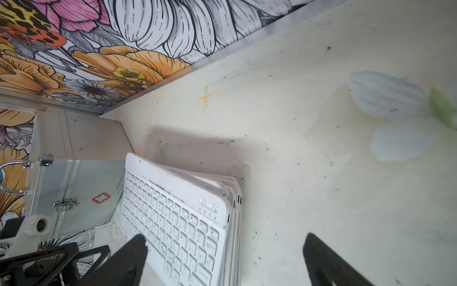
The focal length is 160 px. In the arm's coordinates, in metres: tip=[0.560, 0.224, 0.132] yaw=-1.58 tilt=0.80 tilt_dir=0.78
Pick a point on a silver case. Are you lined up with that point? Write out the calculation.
Silver case: at (86, 142)
Where the gripper would land if lowered vertically: (285, 201)
Gap right in the picture ≈ -0.383 m
Gap up in the picture ≈ 0.080 m
Picture right, in the arm's axes = (cos(yaw), sin(yaw)) = (cos(-1.58), sin(-1.58)) = (-0.009, -1.000)
Picture up, in the arm's axes = (-sin(yaw), cos(yaw)) = (1.000, -0.009)
Move = gap right · picture right + gap up · picture up = -0.383 · (-0.009, -1.000) + 0.080 · (1.000, -0.009) = (0.083, 0.382) m
Target = tip + move = (0.560, 0.224) + (0.083, 0.382) = (0.643, 0.606) m
Distance to move = √(0.083² + 0.382²) = 0.391 m
Lined up (within 0.02 m)? 0.391 ≥ 0.02, so no
